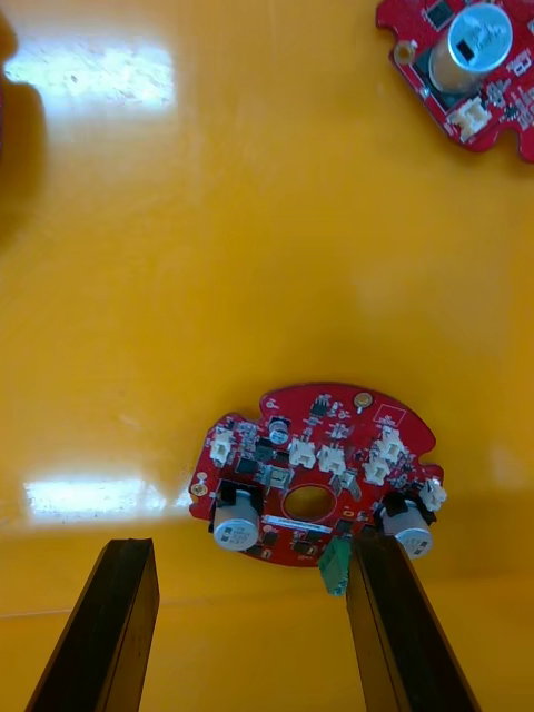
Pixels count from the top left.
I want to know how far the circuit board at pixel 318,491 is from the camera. 16.7 cm.
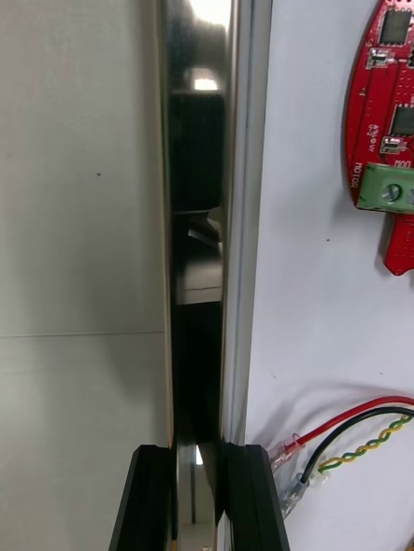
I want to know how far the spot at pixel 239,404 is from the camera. 12.5 cm.
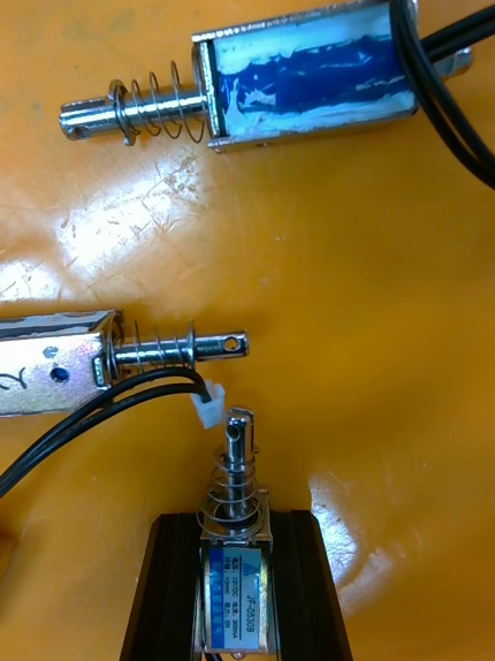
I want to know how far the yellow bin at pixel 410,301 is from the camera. 8.7 cm.
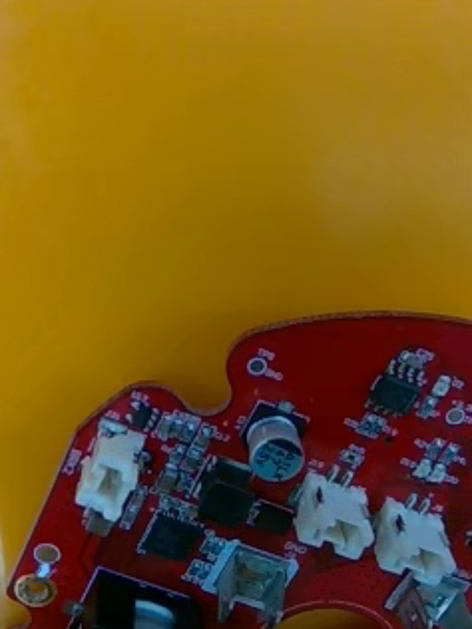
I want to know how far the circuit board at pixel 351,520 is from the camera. 9.4 cm.
